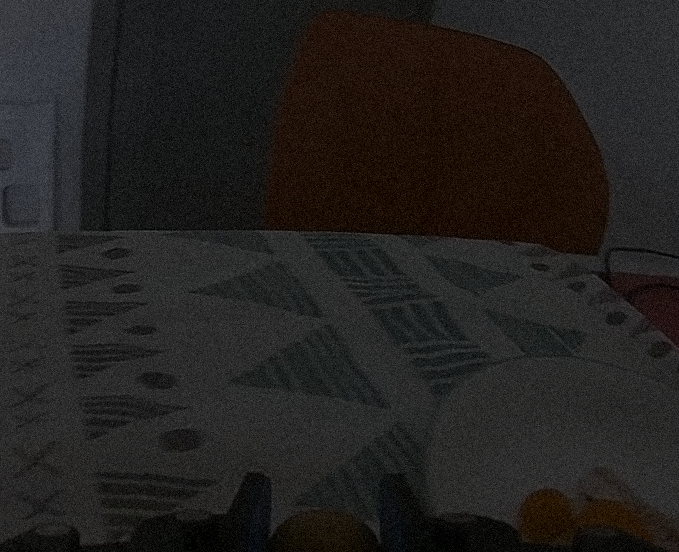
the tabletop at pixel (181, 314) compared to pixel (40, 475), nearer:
Pixel (40, 475).
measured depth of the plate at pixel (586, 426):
298 mm.
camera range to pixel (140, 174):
1566 mm.
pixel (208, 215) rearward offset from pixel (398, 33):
950 mm.
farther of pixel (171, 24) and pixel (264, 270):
Pixel (171, 24).
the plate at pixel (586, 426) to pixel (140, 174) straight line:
1454 mm.
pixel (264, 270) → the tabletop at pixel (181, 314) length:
79 mm.
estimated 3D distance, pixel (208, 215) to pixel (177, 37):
482 mm.
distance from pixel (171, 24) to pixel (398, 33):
892 mm.
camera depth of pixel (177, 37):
1444 mm.
